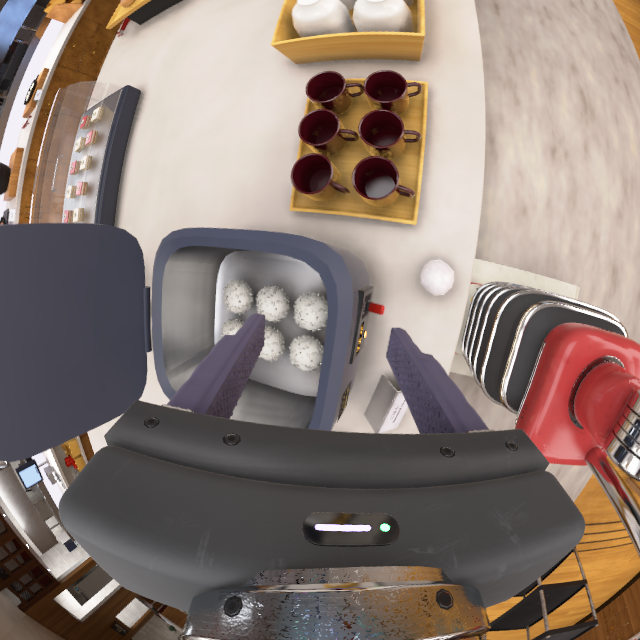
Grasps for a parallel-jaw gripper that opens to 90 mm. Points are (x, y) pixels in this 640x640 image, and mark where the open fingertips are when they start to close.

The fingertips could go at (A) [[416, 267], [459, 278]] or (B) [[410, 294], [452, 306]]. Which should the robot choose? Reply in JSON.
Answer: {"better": "A", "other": "slips"}

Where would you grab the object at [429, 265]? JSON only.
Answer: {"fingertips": [[426, 296], [446, 256]]}

